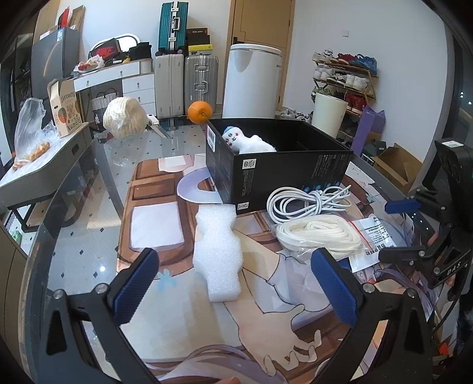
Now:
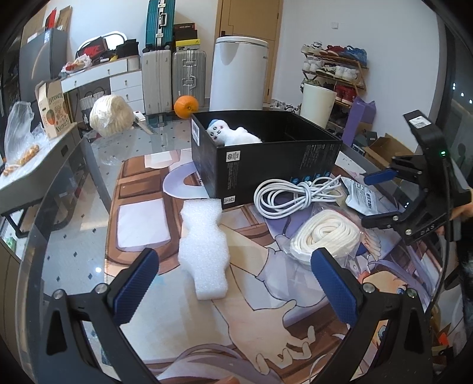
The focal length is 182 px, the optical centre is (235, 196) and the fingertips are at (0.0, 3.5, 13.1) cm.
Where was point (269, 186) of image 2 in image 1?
[281, 193]
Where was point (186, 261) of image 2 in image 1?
[201, 263]
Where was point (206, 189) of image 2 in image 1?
[220, 195]
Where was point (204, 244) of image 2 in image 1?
[218, 247]
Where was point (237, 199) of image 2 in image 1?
[250, 206]
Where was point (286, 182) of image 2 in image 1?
[298, 190]
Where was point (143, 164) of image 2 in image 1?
[157, 167]
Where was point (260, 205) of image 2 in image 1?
[272, 212]
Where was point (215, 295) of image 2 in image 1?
[227, 297]
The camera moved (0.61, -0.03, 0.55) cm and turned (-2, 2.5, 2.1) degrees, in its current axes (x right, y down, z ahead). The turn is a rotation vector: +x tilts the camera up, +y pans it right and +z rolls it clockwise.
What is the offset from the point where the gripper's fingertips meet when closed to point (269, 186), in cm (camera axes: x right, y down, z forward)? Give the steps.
Same point in image 1: (281, 193)
Lens distortion: small
Corrected for the turn = (281, 193) rotated by (2, -2.5, -2.1) degrees = (272, 185)
Disparity in x = 272 - 269 = 3 px, too small to triangulate
Depth ~ 19.4 cm
Right of the camera = (x - centre x) * depth / focal length = (269 - 235) * 19.4 / 182 = 3.6 cm
Down from the camera = (y - centre y) * depth / focal length = (186 - 196) * 19.4 / 182 = -1.1 cm
Offset = (right, down, depth) - fingertips = (3.6, -1.1, 19.4) - (0.0, 3.5, 13.1) = (3.6, -4.6, 6.3) cm
Between the fingers? no
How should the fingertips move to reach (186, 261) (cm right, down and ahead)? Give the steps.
Same point in image 1: (201, 263)
Lens distortion: small
Corrected for the turn = (201, 263) rotated by (2, -2.5, -2.1) degrees = (196, 258)
Disparity in x = 196 - 186 = 10 px
Pixels from centre = 196 - 235 = -39 px
Depth = (focal length * move right - pixels from centre * move ahead) / disparity = (182 * 0.61 - (-39) * 0.55) / 10 = (111.02 - (-21.45)) / 10 = 132.47 / 10 = 13.2 cm
Right of the camera ~ -3.8 cm
Down from the camera ~ 5.1 cm
Offset = (right, down, depth) - fingertips = (-3.8, 5.1, 13.2) - (0.0, 3.5, 13.1) = (-3.8, 1.6, 0.1) cm
Between the fingers? maybe
